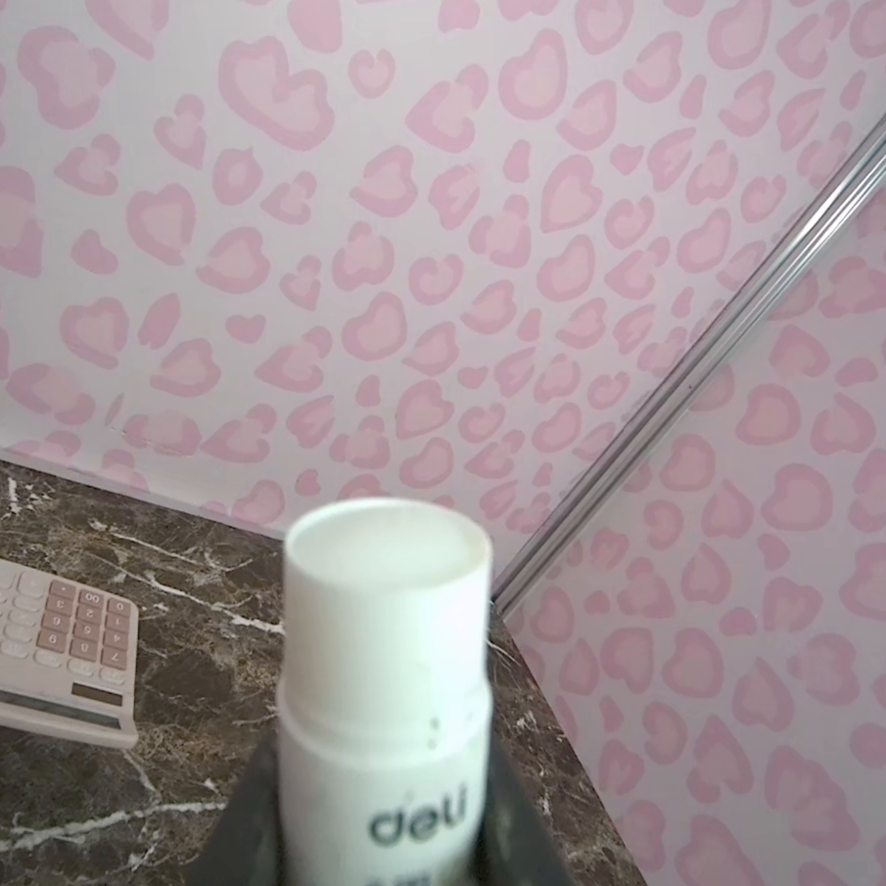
Towing the calculator and the cap at pixel (423, 641) away from the lens together, is the calculator the trailing one?
[A] no
[B] yes

A

If a cloth is pulled across the picture starting from the right edge, which gets covered first: the cap at pixel (423, 641) or the calculator?
[A] the cap
[B] the calculator

A

Which fits the blank to make this false, farther from or closer to: 'the calculator is ___ the camera than the cap at pixel (423, 641)'?
[A] closer to
[B] farther from

A

Suppose the calculator and the cap at pixel (423, 641) switched positions. On which side of the cap at pixel (423, 641) would the calculator then be, right or left?
[A] left
[B] right

B

